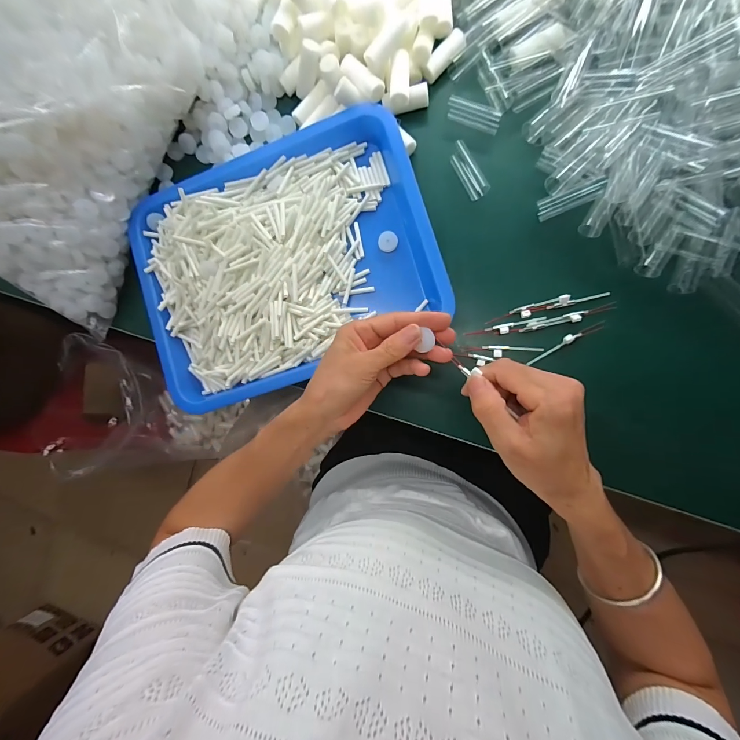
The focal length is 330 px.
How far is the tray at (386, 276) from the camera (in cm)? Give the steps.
Edges: (150, 327), (426, 208)
True size ≈ 33.7 cm
Apparent size = sqrt((426 - 150)^2 + (327 - 208)^2) = 301 px
Distance from the camera = focal length * true size / apparent size = 330 * 33.7 / 301 = 36.9 cm
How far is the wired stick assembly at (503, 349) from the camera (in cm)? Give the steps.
Edges: (455, 352), (543, 351)
True size ≈ 9.3 cm
Apparent size = sqrt((543 - 455)^2 + (352 - 351)^2) = 88 px
Distance from the camera = focal length * true size / apparent size = 330 * 9.3 / 88 = 34.9 cm
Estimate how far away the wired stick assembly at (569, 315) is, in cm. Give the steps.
Edges: (521, 322), (615, 302)
True size ≈ 9.6 cm
Apparent size = sqrt((615 - 521)^2 + (322 - 302)^2) = 96 px
Distance from the camera = focal length * true size / apparent size = 330 * 9.6 / 96 = 33.0 cm
